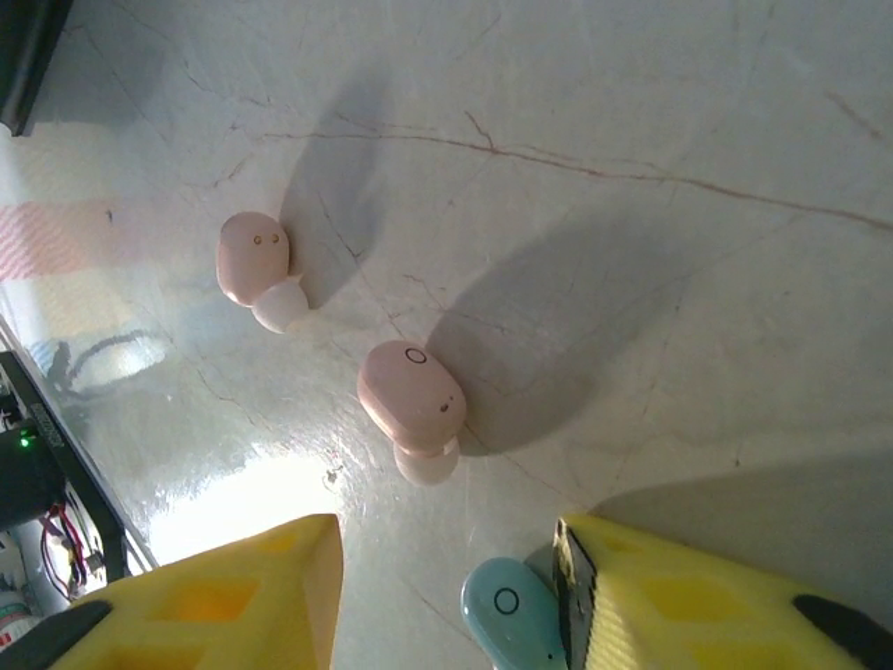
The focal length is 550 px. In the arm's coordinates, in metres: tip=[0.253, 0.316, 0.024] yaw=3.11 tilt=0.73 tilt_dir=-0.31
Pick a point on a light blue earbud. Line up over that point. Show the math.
Light blue earbud: pixel (509, 614)
Spot straight below the gripper: (494, 509)
Offset right in the image ≈ 0.008 m
Offset up in the image ≈ -0.014 m
Image right, in the arm's axes = (cos(yaw), sin(yaw)) = (cos(3.11), sin(3.11)) = (-1.000, 0.032)
Image up, in the arm's axes = (-sin(yaw), cos(yaw)) = (-0.032, -1.000)
Move = offset right × image right + offset up × image up = 0.008 × (-1.000, 0.032) + (-0.014) × (-0.032, -1.000) = (-0.008, 0.014) m
New position = tip + move = (0.253, 0.316) + (-0.008, 0.014) = (0.245, 0.330) m
Length of the move = √((-0.008)² + 0.014²) = 0.016 m
Already lined up (within 0.02 m)? 0.016 < 0.02, so yes
